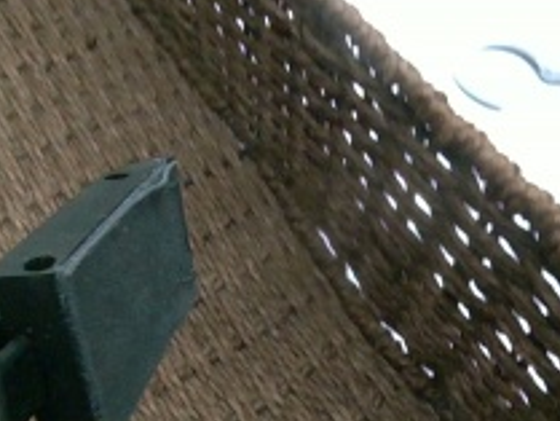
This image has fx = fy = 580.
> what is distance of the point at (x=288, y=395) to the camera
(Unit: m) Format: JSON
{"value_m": 0.217}
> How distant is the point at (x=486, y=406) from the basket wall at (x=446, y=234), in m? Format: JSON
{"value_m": 0.065}
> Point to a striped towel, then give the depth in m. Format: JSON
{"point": null, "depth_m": null}
